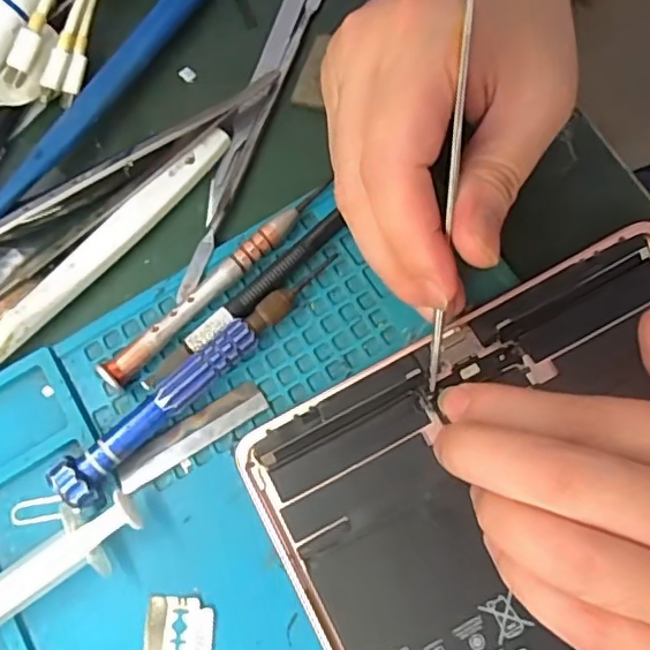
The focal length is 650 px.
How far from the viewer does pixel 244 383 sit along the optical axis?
0.774 ft

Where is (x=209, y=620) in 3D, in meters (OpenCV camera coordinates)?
(-0.038, 0.096, 0.210)

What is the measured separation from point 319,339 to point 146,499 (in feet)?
0.272

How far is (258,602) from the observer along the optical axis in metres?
0.213

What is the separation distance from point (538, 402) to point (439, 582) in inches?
2.58

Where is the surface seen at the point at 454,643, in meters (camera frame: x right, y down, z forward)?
(0.040, 0.099, 0.202)

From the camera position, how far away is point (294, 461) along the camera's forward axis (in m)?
0.225

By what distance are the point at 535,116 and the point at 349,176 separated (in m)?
0.060

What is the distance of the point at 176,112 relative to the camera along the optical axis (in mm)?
281

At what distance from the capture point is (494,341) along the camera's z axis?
0.231 meters

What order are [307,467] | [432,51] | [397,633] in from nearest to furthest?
[432,51]
[397,633]
[307,467]

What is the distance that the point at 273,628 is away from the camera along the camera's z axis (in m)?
0.210

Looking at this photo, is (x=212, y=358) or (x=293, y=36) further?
(x=293, y=36)

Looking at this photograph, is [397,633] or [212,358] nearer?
[397,633]

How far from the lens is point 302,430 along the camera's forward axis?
0.223 meters

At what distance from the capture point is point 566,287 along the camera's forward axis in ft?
0.763

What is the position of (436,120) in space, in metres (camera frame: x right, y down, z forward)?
(0.031, -0.058, 0.183)

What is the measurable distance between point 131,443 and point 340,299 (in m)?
0.090

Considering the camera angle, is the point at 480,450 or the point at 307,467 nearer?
the point at 480,450

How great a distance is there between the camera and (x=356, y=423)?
227 millimetres

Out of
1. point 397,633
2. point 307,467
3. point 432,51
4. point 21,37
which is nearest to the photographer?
point 432,51

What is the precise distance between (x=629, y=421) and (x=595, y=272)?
0.221 feet

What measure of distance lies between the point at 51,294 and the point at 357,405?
121 millimetres
